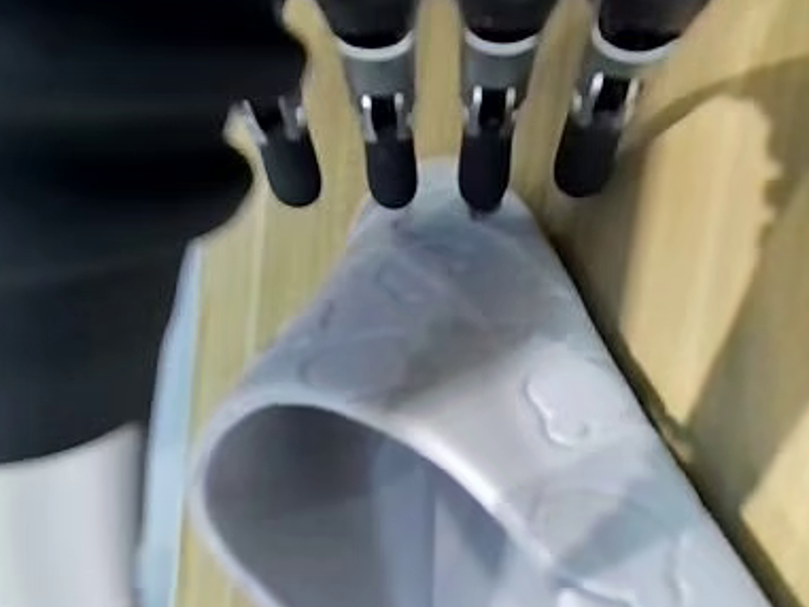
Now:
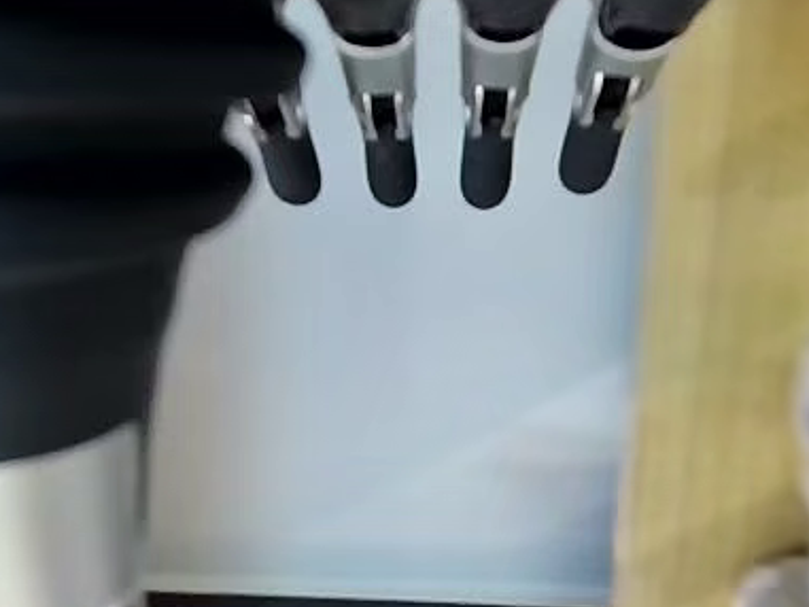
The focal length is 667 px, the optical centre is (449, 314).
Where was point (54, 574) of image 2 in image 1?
on the gripper
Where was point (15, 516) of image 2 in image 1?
on the gripper
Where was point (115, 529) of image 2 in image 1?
on the gripper
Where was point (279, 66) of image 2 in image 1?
on the gripper
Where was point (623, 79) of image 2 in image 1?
on the gripper
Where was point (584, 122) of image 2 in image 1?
on the gripper
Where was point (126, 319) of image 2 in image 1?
on the gripper
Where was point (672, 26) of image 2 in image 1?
on the gripper
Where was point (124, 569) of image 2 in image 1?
on the gripper
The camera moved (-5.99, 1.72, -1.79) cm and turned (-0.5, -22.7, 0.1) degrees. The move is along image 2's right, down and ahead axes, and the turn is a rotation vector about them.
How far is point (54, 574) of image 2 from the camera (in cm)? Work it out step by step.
Same point in image 1: it moves with the camera, so can't triangulate
Depth ≈ 6.8 cm
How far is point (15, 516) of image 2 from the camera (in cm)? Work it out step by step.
Same point in image 1: it moves with the camera, so can't triangulate
Depth ≈ 6.2 cm
